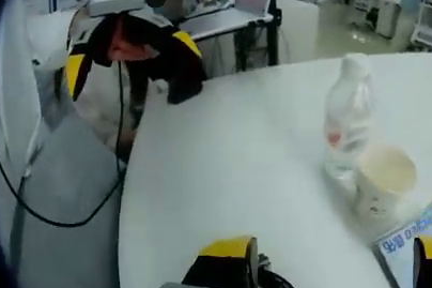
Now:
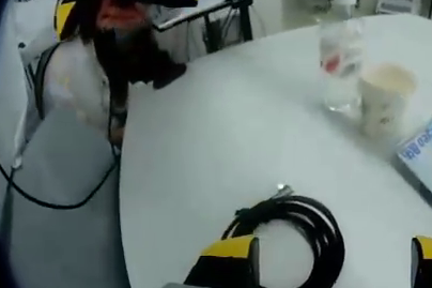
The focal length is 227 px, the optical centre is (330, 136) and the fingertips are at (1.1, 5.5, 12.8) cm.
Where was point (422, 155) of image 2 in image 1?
[405, 249]
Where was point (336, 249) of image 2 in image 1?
out of view
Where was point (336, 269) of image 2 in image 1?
out of view
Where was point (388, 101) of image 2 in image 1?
[379, 196]
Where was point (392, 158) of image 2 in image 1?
[374, 247]
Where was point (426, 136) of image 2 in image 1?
[415, 228]
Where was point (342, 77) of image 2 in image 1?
[344, 151]
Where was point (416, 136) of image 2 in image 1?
[405, 227]
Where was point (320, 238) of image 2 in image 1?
out of view
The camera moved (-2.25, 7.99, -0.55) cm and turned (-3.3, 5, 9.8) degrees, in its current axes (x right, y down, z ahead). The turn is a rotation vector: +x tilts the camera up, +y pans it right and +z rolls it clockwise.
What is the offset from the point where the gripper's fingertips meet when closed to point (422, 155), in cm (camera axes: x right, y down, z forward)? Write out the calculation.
Same point in image 1: (405, 249)
Lens distortion: too large to triangulate
Depth by eye ≈ 25.4 cm
Right of the camera ≈ 11.0 cm
Down from the camera ≈ 2.2 cm
From the fingertips = (right, down, depth) − fingertips = (11.0, 2.2, 25.4) − (1.1, 5.5, 12.8) = (9.9, -3.3, 12.6) cm
If I closed now, would that point be between the fingertips? no
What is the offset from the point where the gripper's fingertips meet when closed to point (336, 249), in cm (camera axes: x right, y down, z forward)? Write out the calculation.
Same point in image 1: out of view, so can't triangulate
Depth by eye ≈ 17.7 cm
Right of the camera ≈ 0.5 cm
Down from the camera ≈ 9.7 cm
From the fingertips = (right, down, depth) − fingertips = (0.5, 9.7, 17.7) − (1.1, 5.5, 12.8) = (-0.6, 4.2, 4.9) cm
If I closed now, would that point be between the fingertips? no
